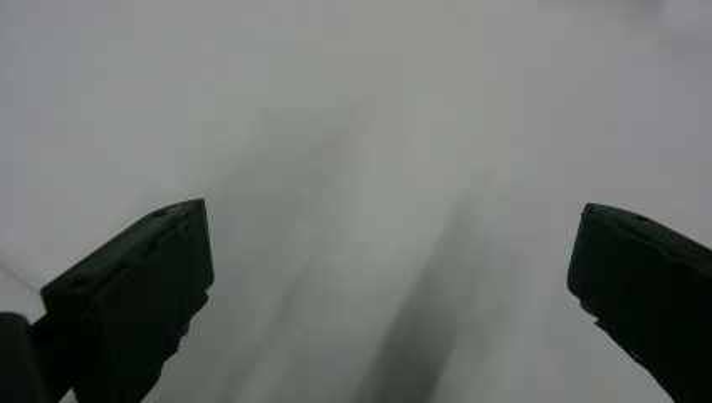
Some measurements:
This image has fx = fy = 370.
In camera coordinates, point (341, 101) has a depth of 17 centimeters.
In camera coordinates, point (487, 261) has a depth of 15 centimeters.
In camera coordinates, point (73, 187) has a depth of 14 centimeters.
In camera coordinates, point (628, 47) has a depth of 20 centimeters.
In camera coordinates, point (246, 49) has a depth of 17 centimeters.
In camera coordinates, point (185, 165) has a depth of 15 centimeters.
